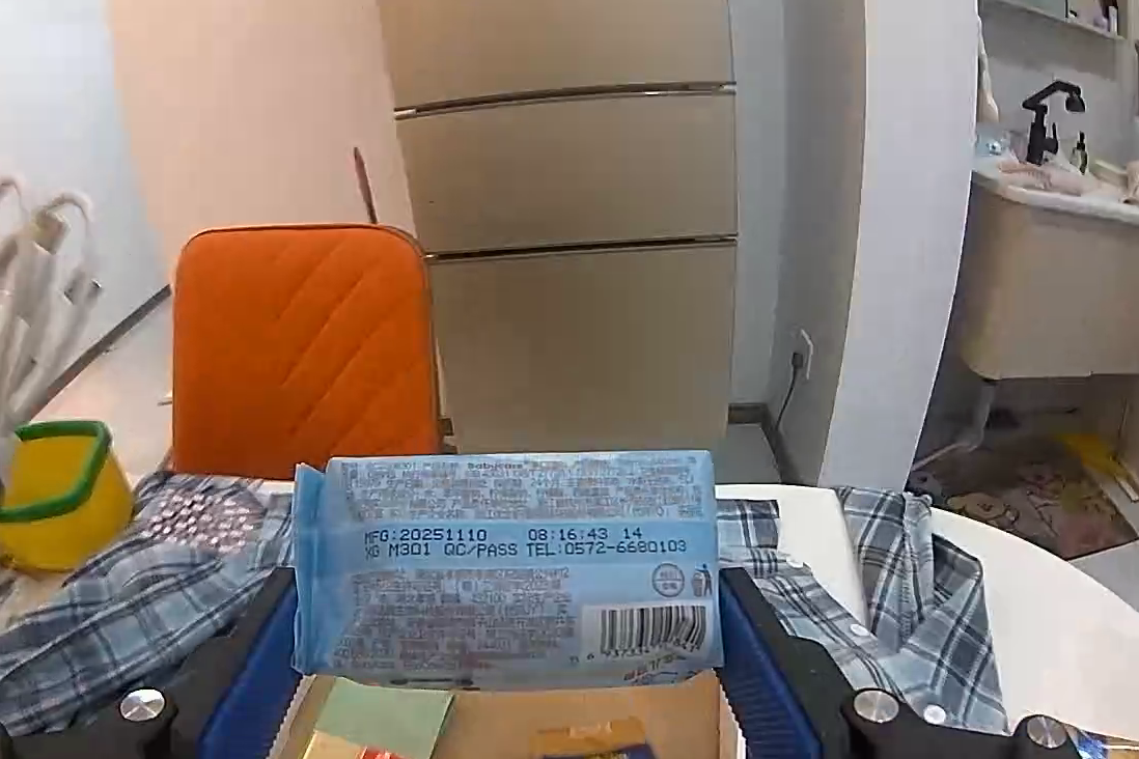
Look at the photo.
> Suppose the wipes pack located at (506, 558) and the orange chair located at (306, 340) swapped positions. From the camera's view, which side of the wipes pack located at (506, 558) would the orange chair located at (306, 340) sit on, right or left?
right
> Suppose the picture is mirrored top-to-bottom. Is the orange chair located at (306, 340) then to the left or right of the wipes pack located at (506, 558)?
left
